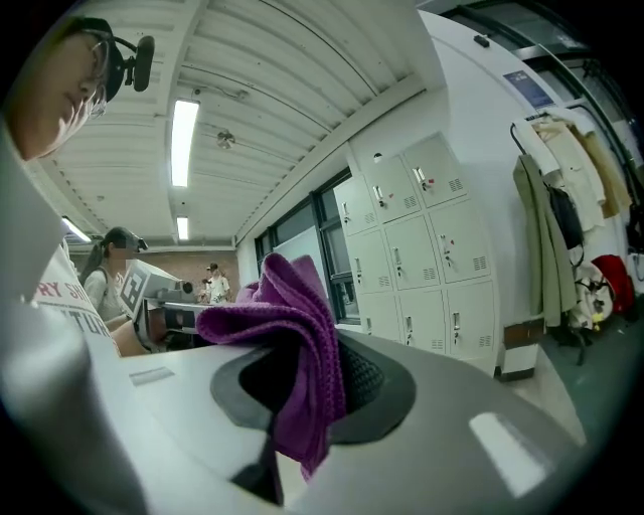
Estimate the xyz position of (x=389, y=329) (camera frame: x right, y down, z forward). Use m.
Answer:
(0.512, 0.541, 0.974)

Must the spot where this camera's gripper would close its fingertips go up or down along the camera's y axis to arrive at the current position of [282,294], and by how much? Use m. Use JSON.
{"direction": "up", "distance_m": 0.028}

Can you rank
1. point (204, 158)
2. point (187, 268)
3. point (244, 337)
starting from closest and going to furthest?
point (244, 337) → point (204, 158) → point (187, 268)

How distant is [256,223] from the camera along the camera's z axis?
3403mm

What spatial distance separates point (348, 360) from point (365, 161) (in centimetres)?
195.1

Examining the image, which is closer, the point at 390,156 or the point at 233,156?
the point at 390,156

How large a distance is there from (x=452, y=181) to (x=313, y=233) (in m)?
2.181

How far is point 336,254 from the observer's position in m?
2.422

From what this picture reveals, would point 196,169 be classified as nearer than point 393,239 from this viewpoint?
No

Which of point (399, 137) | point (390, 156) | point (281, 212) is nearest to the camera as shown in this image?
point (390, 156)

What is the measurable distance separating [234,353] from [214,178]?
2811 millimetres

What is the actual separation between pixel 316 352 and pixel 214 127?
222.3 cm

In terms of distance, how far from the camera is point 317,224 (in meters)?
2.478

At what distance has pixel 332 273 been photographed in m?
2.470

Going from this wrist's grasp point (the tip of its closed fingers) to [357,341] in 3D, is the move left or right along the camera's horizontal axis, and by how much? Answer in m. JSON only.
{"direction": "right", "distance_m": 0.031}

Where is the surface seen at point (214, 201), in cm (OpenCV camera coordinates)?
(-202.8, -103.3, 254.5)

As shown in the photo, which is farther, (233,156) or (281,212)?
(281,212)

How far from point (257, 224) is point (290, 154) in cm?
194.1

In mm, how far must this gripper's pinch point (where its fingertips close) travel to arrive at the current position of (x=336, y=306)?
2457

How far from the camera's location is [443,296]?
0.746 meters

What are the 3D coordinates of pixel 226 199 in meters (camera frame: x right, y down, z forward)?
(-1.792, -1.072, 2.612)

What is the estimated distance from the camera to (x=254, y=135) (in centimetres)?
150.8

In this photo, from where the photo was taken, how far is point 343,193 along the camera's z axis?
1.217m

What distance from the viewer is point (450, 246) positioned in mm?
721

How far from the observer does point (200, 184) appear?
1997 millimetres

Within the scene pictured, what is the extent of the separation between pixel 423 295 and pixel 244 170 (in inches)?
105.90

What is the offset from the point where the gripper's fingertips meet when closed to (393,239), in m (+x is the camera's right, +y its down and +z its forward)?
(0.512, -0.152, 0.852)
